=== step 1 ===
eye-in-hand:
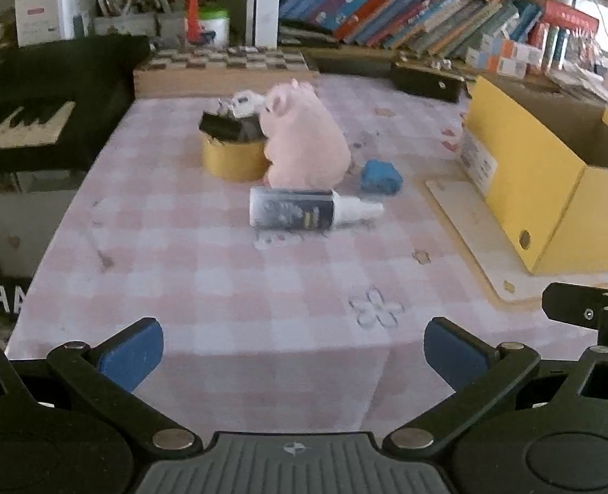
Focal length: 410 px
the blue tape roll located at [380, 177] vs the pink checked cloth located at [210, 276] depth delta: 9.7 centimeters
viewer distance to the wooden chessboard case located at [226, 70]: 55.9 centimeters
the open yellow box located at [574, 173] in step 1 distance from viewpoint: 27.2 centimeters
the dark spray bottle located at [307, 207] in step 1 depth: 34.0 centimeters
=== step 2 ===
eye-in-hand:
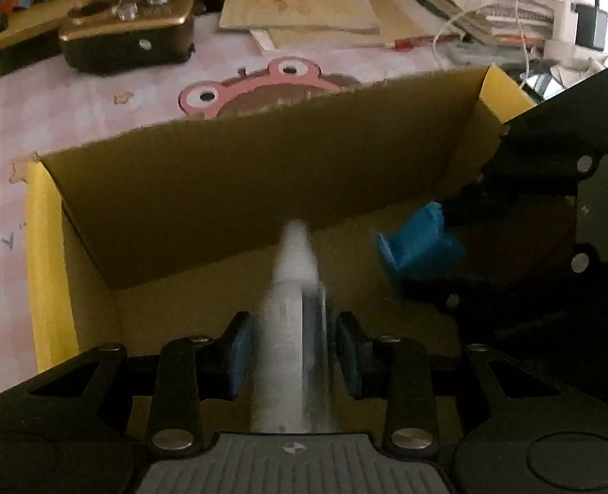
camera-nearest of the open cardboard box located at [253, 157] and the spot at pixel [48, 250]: the spot at pixel [48, 250]
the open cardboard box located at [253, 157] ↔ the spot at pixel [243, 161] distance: 0.5 centimeters
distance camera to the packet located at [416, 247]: 19.6 centimeters
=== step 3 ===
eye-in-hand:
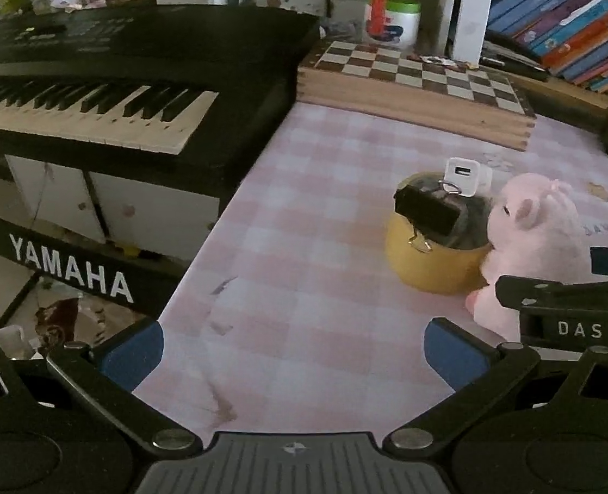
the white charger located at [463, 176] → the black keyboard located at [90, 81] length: 49.3 centimeters
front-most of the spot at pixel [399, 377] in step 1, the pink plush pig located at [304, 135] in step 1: the spot at pixel [399, 377] in step 1
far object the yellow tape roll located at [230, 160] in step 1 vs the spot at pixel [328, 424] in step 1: the yellow tape roll located at [230, 160] in step 1
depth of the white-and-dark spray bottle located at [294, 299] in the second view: 13.8 centimeters
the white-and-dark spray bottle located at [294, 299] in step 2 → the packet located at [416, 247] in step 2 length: 8.4 centimeters
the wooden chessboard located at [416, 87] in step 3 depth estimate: 42.0 centimeters
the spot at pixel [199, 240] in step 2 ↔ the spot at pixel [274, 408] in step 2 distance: 12.8 centimeters
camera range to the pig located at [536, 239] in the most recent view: 20.8 centimeters
